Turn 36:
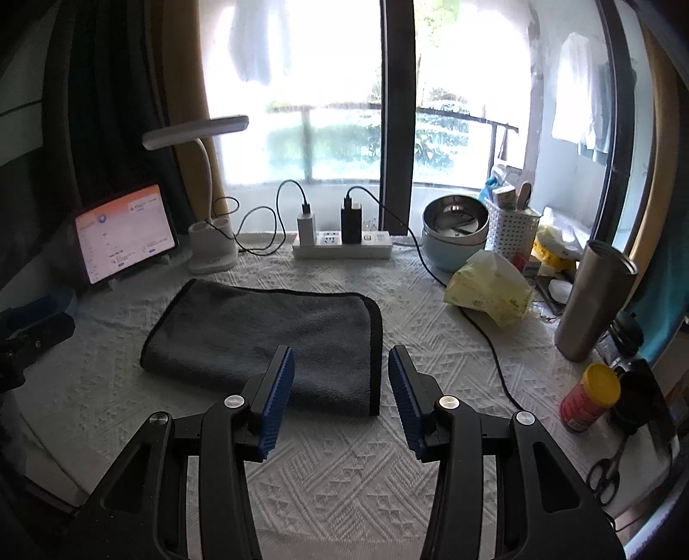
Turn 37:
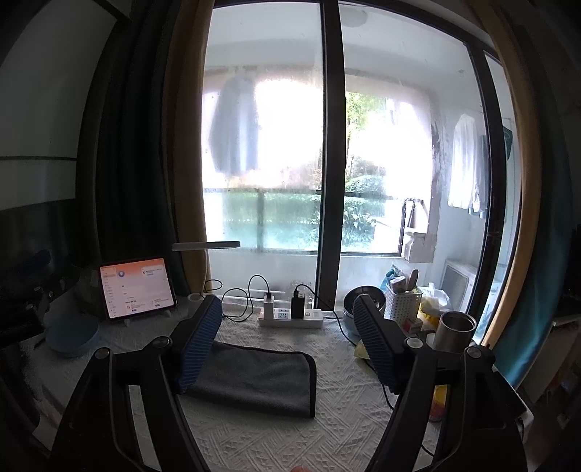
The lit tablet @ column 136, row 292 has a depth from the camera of 56.2 cm.
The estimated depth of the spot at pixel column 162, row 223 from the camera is 62.2 cm.
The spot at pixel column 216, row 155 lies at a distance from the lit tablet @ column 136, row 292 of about 53.4 cm.
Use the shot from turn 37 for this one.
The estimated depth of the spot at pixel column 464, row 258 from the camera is 85.0 cm.
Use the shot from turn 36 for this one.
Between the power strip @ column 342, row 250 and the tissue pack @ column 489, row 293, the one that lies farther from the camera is the power strip.
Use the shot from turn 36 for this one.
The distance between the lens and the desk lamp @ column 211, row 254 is 49.3 cm.
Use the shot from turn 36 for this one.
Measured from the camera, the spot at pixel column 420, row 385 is 8.6 cm away.
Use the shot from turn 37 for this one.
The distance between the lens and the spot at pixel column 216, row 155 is 72.6 cm.
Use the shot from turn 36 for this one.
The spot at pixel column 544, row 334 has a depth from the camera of 30.0 cm.
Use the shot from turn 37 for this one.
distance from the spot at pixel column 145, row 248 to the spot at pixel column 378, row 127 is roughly 93.6 cm
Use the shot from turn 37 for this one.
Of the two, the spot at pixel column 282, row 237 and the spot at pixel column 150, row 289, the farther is the spot at pixel column 282, row 237.
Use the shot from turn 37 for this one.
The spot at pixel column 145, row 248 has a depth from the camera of 67.1 cm.
